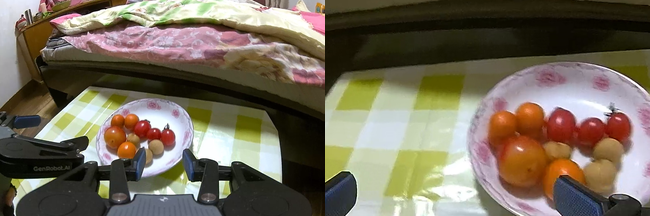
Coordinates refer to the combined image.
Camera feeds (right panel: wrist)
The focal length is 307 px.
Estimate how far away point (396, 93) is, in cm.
38.5
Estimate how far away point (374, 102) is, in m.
0.382
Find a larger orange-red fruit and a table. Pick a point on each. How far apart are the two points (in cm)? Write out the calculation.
Larger orange-red fruit: pixel (523, 162), depth ≈ 23.4 cm
Table: pixel (392, 134), depth ≈ 34.0 cm
Difference across the image ≈ 12.5 cm
Depth difference = 34.0 - 23.4 = 10.6 cm
Total distance = sqrt(difference across the image^2 + depth difference^2) = sqrt(12.5^2 + 10.6^2) = 16.4 cm
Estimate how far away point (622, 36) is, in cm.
32.1
